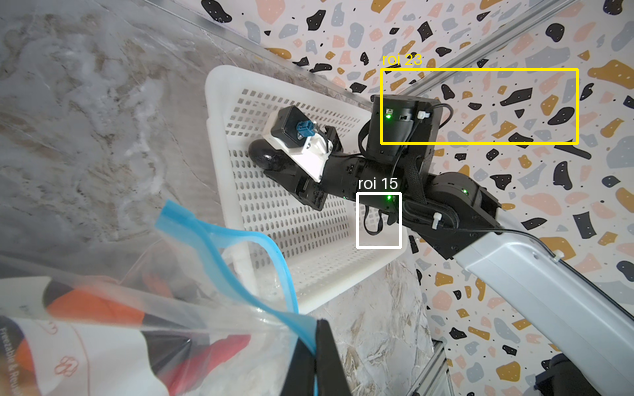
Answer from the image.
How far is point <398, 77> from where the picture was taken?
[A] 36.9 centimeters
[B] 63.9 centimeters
[B] 63.9 centimeters
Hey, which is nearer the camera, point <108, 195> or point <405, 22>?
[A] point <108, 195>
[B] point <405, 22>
[A] point <108, 195>
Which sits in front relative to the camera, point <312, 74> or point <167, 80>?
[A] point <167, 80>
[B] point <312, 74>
[A] point <167, 80>
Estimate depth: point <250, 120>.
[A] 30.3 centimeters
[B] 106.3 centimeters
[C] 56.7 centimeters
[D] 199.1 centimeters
[A] 30.3 centimeters
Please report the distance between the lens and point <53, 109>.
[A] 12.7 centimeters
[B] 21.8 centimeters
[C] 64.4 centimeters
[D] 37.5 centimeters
[B] 21.8 centimeters
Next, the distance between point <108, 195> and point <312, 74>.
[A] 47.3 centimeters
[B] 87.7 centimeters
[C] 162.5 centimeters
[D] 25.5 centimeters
[A] 47.3 centimeters
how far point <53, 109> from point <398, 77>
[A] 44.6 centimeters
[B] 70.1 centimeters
[B] 70.1 centimeters
